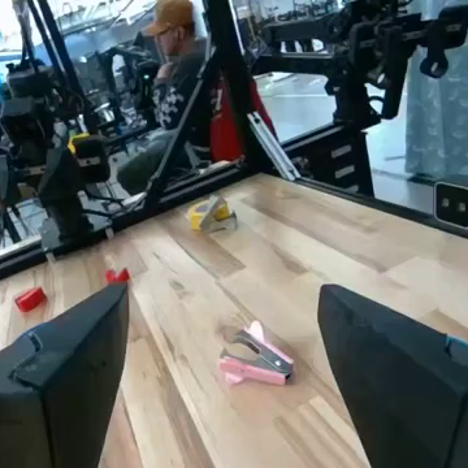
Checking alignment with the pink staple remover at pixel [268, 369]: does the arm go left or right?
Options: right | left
right
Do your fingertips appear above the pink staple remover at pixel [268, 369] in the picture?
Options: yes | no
yes
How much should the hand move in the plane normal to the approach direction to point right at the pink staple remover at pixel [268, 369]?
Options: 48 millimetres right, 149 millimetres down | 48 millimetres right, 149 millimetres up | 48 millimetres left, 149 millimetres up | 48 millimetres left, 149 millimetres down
48 millimetres right, 149 millimetres down
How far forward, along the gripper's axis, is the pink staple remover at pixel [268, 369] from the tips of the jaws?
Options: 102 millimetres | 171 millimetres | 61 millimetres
171 millimetres
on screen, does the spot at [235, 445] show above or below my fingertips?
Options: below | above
below
